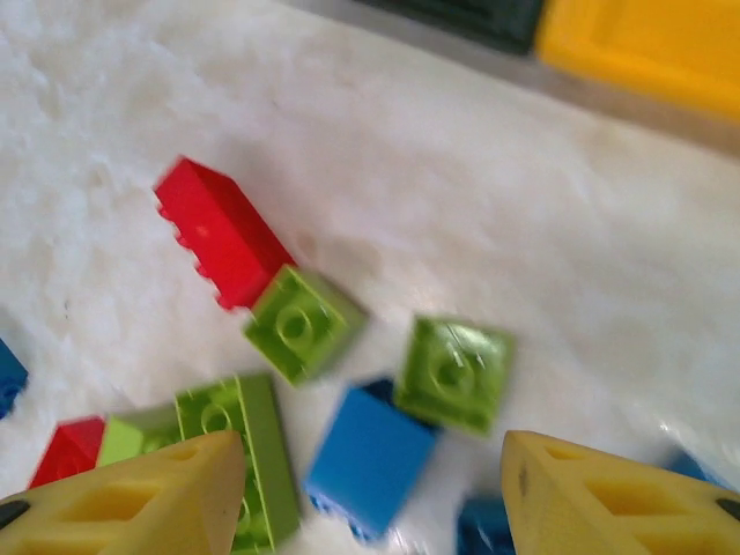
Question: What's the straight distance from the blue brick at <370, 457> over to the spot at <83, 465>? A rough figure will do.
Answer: about 0.13 m

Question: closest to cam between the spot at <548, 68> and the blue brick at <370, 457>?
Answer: the blue brick at <370, 457>

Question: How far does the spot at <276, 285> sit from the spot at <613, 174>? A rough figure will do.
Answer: about 0.12 m

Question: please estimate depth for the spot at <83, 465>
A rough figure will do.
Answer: about 0.19 m

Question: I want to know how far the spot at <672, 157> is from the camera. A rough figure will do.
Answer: about 0.15 m

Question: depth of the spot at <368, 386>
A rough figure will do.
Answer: about 0.15 m

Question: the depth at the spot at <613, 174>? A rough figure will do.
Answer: about 0.15 m

